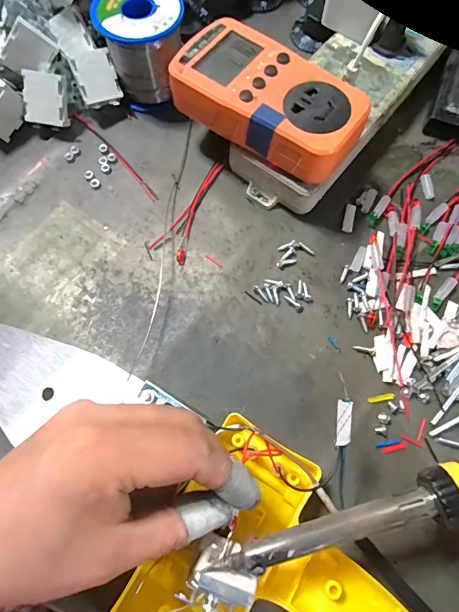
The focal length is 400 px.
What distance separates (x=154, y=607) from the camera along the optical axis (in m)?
0.202

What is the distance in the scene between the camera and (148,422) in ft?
0.534

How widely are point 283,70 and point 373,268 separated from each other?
14.5 cm

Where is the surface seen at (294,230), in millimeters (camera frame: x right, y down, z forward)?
(48, -56, 294)

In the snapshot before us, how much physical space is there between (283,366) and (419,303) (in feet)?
0.343

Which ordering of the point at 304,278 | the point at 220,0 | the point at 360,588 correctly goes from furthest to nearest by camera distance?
the point at 220,0, the point at 304,278, the point at 360,588

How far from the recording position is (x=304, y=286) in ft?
0.903

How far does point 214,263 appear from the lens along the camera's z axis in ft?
0.928

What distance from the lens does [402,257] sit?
28.4cm

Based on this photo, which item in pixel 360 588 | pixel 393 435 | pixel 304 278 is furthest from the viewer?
pixel 304 278

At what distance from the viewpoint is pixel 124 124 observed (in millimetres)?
325

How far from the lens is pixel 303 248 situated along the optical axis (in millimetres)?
285

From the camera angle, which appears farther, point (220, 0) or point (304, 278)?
point (220, 0)

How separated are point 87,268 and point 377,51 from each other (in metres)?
0.281

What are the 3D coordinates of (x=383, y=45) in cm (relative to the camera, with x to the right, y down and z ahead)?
(12.1, -20.5, 31.1)

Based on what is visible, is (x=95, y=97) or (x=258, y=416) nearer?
(x=258, y=416)

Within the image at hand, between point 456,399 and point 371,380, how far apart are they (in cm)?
5.4

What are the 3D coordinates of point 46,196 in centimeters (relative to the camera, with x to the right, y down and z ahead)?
(-13.9, -8.3, 29.9)

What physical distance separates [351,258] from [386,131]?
0.406ft

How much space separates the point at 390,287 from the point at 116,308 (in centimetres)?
19.1

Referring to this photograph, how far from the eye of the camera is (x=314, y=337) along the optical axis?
0.266 m

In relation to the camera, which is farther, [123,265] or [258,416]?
[123,265]

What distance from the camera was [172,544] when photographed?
0.164 m
